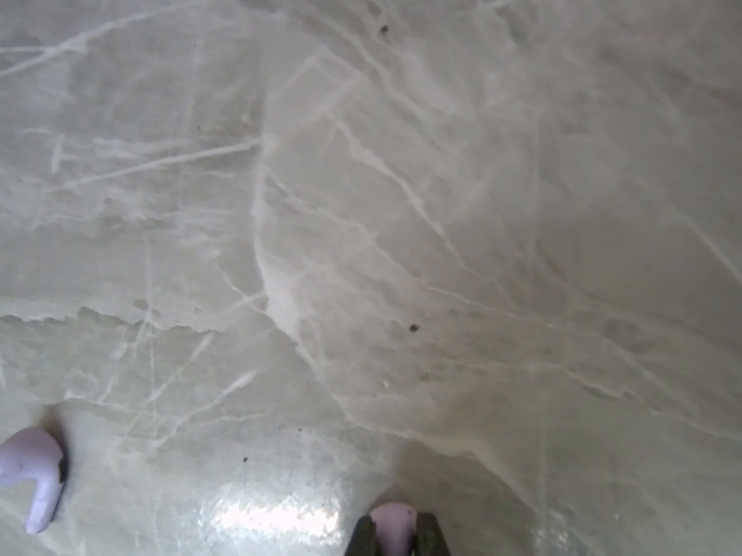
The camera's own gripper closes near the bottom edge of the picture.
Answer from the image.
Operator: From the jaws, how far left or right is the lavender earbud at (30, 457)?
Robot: Left: 10.7 cm
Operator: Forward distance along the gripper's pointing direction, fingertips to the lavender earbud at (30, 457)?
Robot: About 1.8 cm
